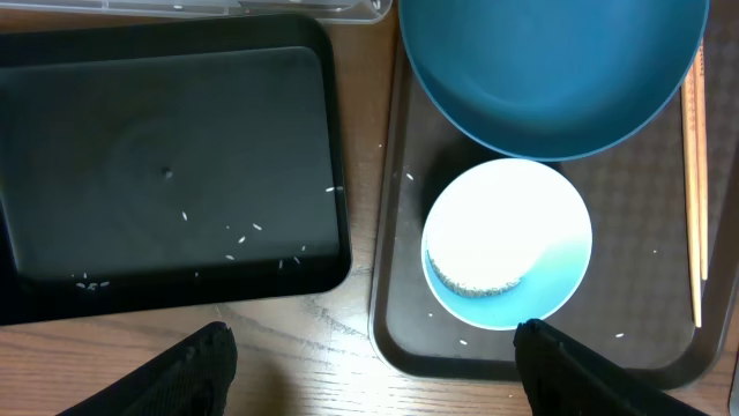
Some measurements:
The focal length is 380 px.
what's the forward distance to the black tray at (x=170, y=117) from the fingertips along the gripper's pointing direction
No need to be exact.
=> About 21 cm.
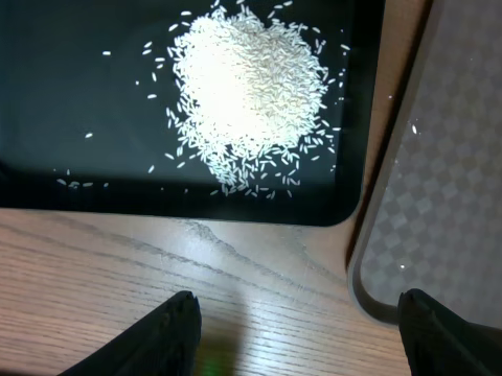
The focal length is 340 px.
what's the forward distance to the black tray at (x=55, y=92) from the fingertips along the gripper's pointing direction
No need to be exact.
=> About 17 cm.
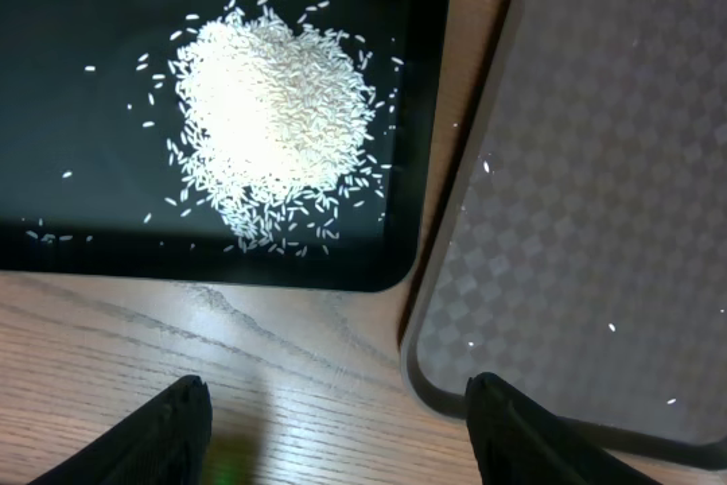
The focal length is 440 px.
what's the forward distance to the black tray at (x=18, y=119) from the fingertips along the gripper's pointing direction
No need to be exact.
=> About 17 cm.
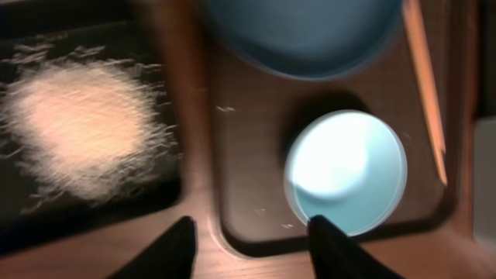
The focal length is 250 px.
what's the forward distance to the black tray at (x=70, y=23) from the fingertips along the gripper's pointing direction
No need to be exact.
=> About 18 cm.
